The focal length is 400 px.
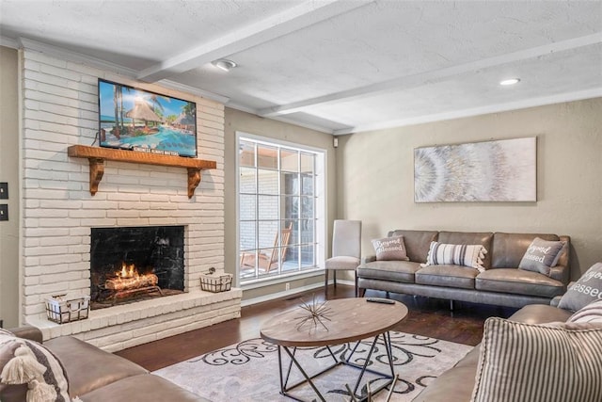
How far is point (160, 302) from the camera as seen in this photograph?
12.3 feet

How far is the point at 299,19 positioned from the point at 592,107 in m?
3.76

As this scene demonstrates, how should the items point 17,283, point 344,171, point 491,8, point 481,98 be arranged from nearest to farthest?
1. point 491,8
2. point 17,283
3. point 481,98
4. point 344,171

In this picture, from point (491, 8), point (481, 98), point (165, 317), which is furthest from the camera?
point (481, 98)

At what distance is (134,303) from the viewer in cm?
371

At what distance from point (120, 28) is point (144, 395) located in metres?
2.43

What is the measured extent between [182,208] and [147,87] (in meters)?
1.23

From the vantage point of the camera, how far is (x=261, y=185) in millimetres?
5520

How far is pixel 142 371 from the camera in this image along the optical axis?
192 cm

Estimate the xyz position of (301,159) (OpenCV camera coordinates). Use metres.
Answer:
(0.01, -0.64, 6.20)

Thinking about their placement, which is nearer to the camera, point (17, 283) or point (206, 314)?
point (17, 283)

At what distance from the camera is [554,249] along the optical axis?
4.14 meters

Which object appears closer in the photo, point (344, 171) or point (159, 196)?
point (159, 196)

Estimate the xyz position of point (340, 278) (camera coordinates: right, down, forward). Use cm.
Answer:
(63, 124, 646)

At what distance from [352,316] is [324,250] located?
3.70 m

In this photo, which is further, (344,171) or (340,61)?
(344,171)

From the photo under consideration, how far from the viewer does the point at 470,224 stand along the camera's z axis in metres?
5.26

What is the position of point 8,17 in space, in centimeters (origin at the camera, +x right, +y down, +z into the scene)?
(-195, -122, 269)

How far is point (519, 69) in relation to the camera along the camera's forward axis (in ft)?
12.3

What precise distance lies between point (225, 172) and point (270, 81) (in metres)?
1.27

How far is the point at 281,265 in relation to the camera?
226 inches

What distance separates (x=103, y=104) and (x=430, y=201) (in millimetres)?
4130

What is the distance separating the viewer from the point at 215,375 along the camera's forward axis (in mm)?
2848
